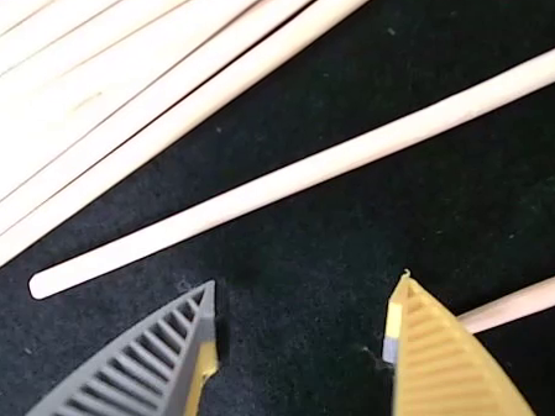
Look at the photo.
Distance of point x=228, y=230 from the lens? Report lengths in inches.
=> Roughly 5.0 inches.
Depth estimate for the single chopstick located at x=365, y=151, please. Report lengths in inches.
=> About 4.6 inches.
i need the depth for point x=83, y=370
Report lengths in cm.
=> It's 9.4 centimeters away.
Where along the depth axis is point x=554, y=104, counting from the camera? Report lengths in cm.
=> It's roughly 11.7 centimeters from the lens.
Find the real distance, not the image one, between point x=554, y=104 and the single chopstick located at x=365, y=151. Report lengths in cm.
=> Approximately 3.9 centimeters.
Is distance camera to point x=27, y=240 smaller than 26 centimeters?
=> yes
